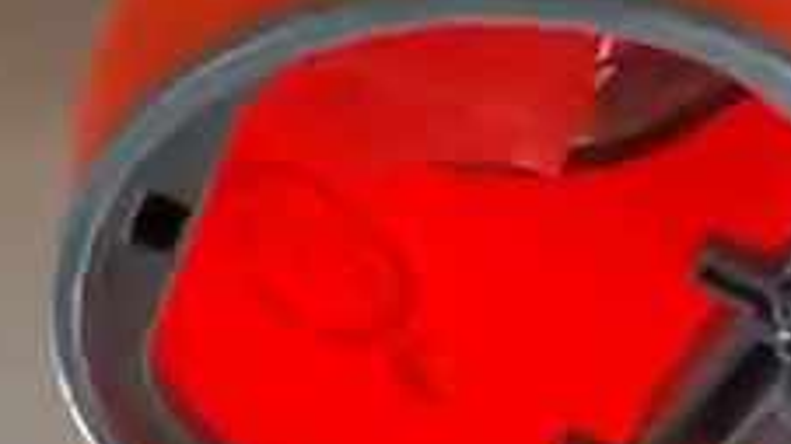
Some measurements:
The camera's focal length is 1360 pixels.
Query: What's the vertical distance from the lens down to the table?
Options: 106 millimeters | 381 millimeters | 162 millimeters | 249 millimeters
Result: 381 millimeters
